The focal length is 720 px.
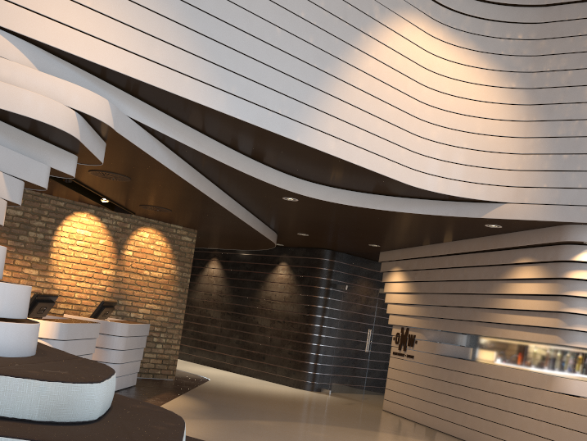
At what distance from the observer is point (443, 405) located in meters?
10.3

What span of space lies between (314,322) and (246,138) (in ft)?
23.9

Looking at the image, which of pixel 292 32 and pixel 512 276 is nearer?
pixel 292 32

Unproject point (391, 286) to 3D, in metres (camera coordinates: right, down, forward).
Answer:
(1.68, 1.13, 12.38)

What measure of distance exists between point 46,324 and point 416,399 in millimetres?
6224

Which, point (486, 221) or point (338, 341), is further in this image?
point (338, 341)

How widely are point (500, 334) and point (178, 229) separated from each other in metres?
5.37

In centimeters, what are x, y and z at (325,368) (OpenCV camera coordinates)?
(61, 281, 1360)

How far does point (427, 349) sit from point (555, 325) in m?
3.04

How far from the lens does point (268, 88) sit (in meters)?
6.47

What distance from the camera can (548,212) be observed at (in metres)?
7.78

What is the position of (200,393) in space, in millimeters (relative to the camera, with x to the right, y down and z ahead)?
(-1368, 2537, 10356)

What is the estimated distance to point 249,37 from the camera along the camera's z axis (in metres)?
6.27

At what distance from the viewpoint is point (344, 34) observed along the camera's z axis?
7.10 metres

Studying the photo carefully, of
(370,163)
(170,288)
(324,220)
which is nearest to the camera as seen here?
(370,163)

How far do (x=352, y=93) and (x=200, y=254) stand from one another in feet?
31.9

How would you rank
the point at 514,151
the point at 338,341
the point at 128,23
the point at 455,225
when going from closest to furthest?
the point at 128,23 → the point at 514,151 → the point at 455,225 → the point at 338,341

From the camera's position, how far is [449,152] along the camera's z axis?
8.11 metres

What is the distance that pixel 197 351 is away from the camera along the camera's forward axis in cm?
1574

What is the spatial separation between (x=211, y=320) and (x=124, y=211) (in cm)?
523

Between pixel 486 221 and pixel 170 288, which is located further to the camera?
pixel 170 288

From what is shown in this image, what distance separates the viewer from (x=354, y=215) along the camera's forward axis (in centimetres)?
926

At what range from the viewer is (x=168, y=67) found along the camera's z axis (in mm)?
5718
